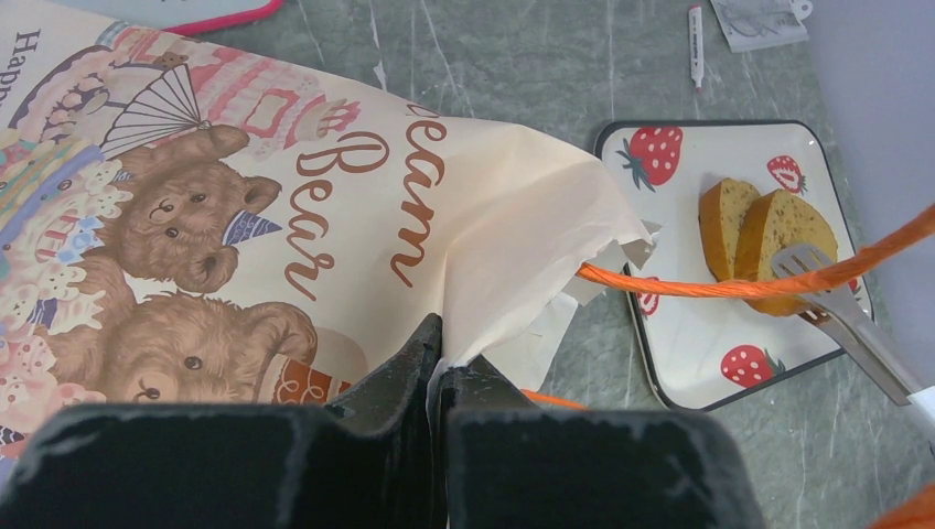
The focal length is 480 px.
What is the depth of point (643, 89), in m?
0.475
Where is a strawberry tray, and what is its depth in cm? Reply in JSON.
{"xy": [722, 349], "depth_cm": 44.5}
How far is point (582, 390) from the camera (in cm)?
37.6
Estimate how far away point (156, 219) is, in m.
0.183
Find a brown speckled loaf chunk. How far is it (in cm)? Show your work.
Location: (726, 203)
Edge pixels: (708, 266), (735, 179)
Size in pixels = sqrt((735 - 708)**2 + (266 - 179)**2) = 91 px
Real size ~ 9.1 cm
Depth = focal length * real size / size in pixels = 480 * 9.1 / 91 = 48.0 cm
